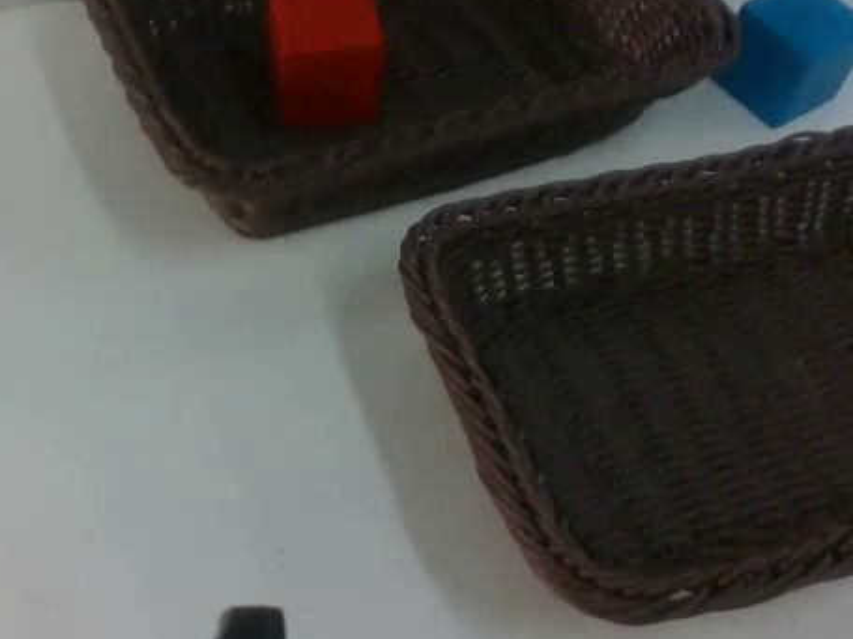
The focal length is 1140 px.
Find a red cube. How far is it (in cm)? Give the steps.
Pixel: (326, 32)
Edges: (274, 58), (384, 48)
Size in pixels = √((384 - 274)² + (58 - 48)²) = 110 px
Actual size ≈ 5.2 cm
Depth = focal length · actual size / size in pixels = 1140 · 5.2 / 110 = 53.9 cm
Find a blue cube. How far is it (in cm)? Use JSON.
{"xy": [792, 68], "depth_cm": 58.6}
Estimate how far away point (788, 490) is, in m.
0.473
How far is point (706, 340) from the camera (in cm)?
51.5
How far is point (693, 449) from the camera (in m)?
0.482
